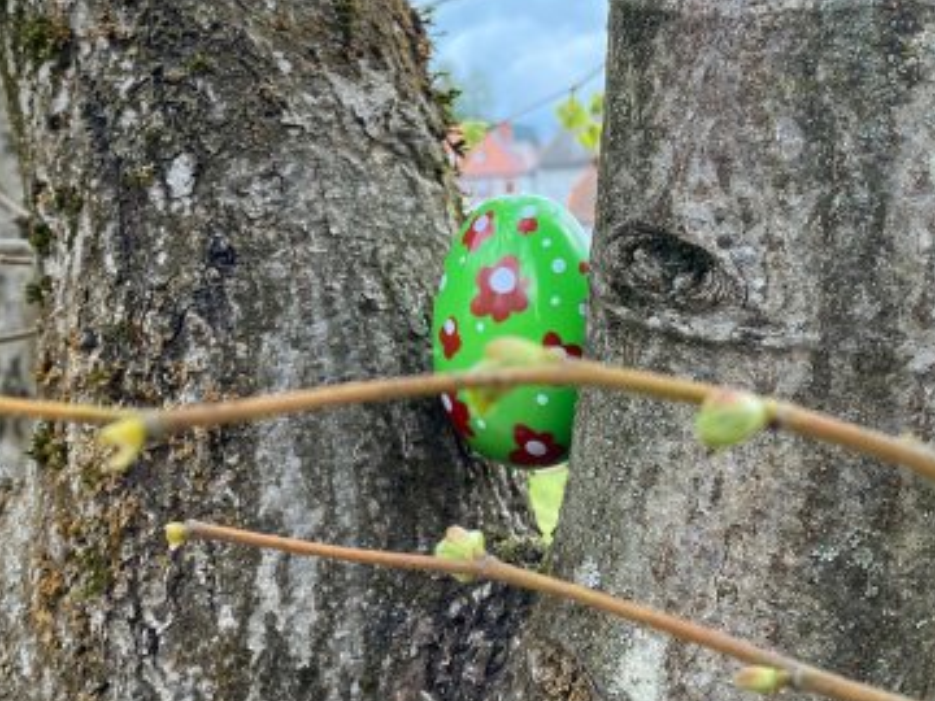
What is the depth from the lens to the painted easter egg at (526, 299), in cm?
37.6
